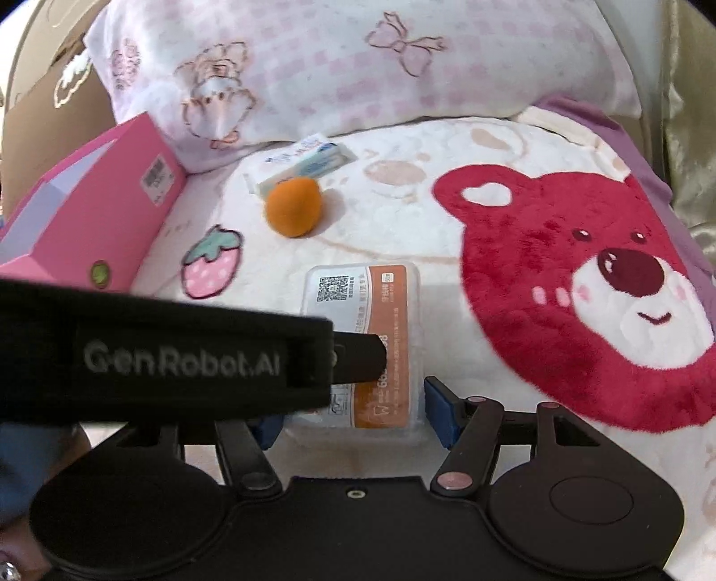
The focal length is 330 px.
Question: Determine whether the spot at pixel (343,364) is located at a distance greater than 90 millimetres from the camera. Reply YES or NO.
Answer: YES

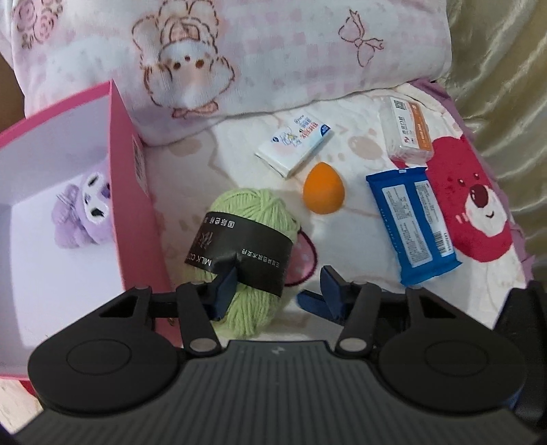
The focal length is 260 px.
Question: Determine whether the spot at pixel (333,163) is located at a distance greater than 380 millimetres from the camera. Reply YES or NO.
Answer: NO

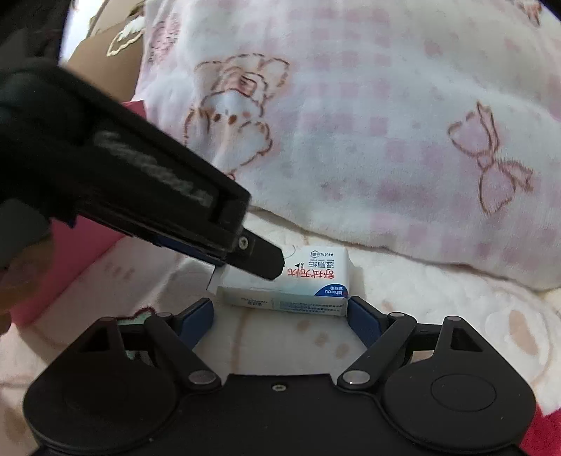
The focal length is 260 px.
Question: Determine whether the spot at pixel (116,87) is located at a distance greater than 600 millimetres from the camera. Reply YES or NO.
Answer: NO

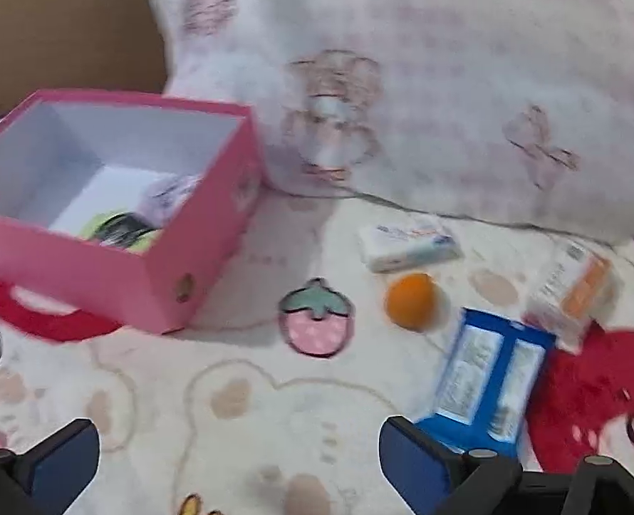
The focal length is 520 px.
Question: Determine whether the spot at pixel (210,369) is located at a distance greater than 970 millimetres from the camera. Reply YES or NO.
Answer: NO

